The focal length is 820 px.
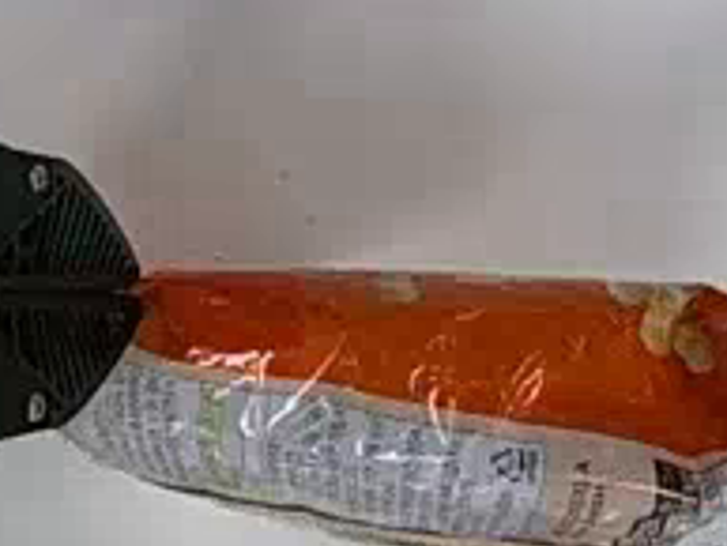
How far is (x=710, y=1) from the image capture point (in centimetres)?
33.9

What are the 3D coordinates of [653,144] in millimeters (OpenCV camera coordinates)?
(133, -59, 370)

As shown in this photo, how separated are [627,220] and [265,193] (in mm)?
175

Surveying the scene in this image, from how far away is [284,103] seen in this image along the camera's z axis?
0.33 metres

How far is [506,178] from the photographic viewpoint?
361 mm

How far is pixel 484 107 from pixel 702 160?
121mm

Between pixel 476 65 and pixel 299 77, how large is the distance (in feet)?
0.23

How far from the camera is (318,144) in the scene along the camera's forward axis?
339mm

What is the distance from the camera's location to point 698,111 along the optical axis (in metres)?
0.37

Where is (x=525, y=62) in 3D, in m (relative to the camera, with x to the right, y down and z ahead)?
(0.066, -0.086, 0.332)

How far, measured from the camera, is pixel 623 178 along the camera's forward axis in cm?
37.5

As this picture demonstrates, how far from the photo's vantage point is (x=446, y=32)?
0.32 m

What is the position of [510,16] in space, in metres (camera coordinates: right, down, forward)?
(0.058, -0.101, 0.322)

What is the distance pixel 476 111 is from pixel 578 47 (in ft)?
0.16

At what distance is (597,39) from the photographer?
33.4 centimetres

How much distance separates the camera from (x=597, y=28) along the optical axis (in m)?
0.33
